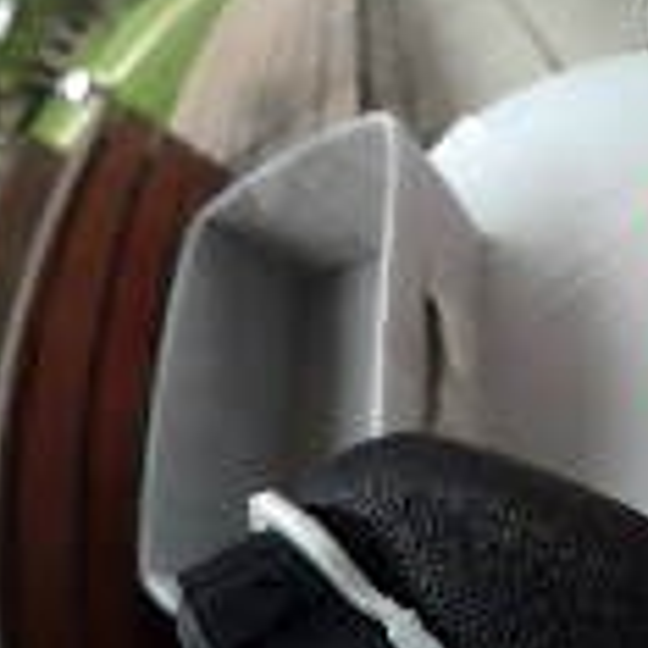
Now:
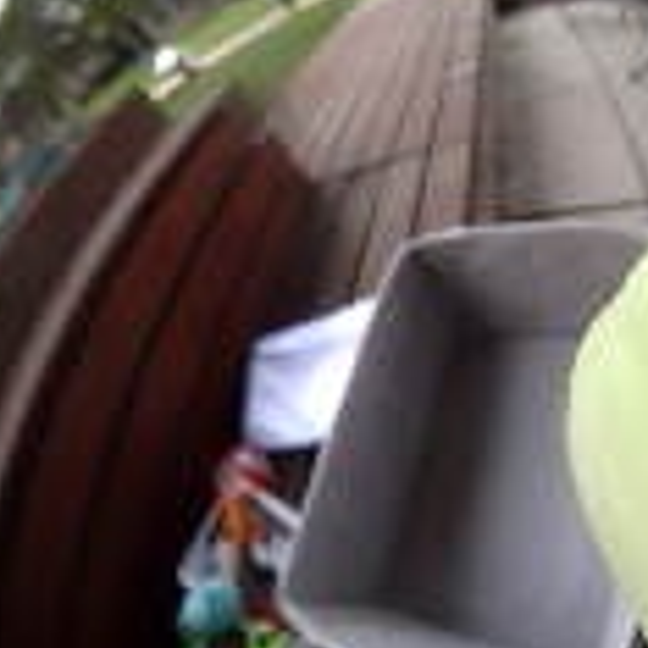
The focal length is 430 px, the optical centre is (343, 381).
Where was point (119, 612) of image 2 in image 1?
[129, 623]
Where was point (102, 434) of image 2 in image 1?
[71, 465]
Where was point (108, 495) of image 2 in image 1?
[91, 519]
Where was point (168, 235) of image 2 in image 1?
[87, 262]
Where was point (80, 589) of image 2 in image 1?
[88, 611]
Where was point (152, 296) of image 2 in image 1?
[85, 324]
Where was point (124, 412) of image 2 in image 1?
[87, 439]
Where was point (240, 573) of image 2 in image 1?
hidden
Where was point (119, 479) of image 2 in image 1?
[97, 501]
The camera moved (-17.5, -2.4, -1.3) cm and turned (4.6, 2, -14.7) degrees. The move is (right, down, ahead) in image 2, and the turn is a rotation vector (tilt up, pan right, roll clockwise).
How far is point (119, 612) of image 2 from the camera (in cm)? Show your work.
In image 1: (129, 623)
Lens distortion: too large to triangulate
Depth by eye: about 81.9 cm
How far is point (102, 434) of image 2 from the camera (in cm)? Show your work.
In image 1: (71, 465)
Lens distortion: too large to triangulate
Depth by eye: about 88.7 cm
